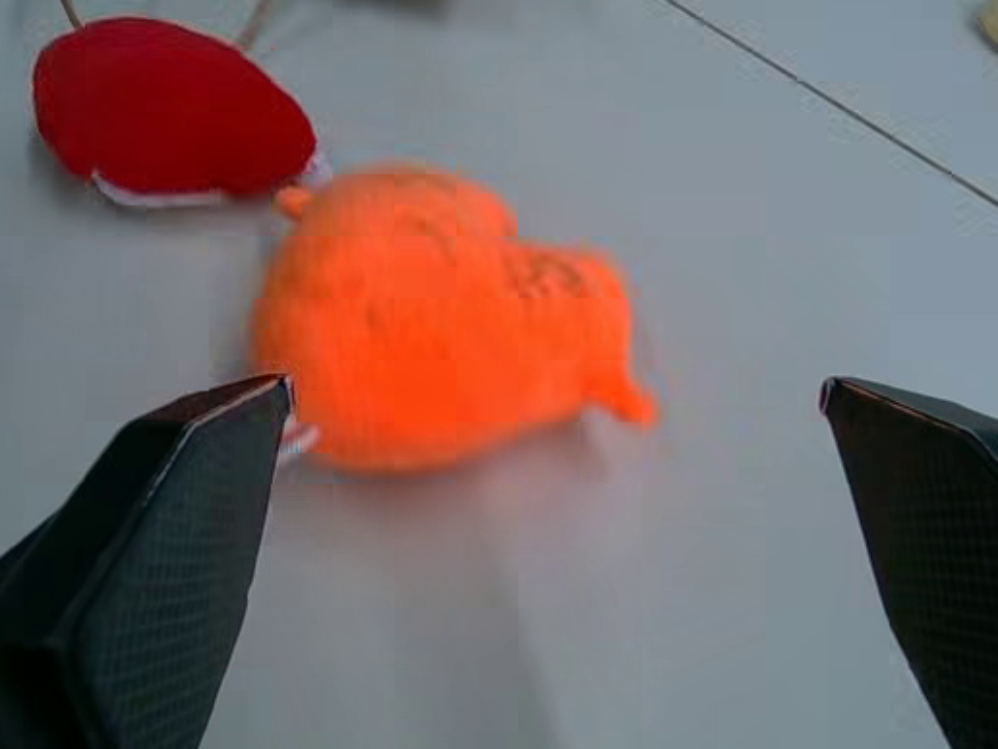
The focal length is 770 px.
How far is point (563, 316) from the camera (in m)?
0.17
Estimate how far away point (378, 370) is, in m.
0.15
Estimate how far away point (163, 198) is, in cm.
21.2
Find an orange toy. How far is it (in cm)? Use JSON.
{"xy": [432, 341], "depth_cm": 15.8}
